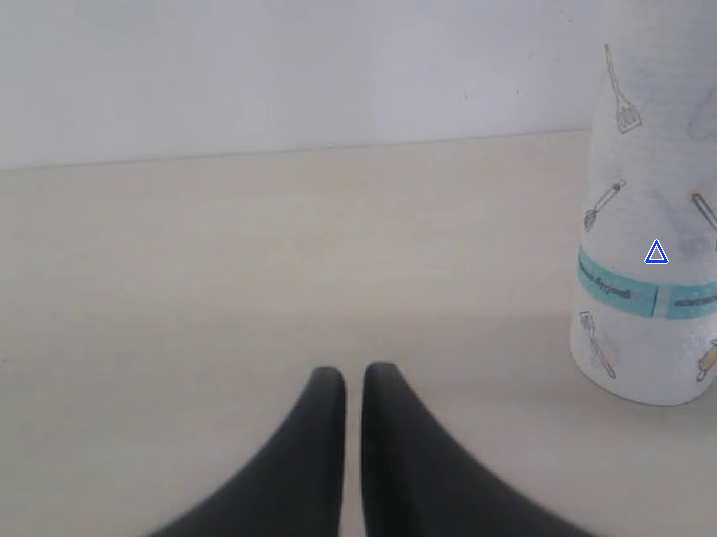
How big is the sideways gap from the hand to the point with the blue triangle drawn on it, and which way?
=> Looks like 14.1 centimeters to the right.
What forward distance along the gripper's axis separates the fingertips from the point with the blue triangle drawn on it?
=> 17.8 centimeters in the pointing direction.
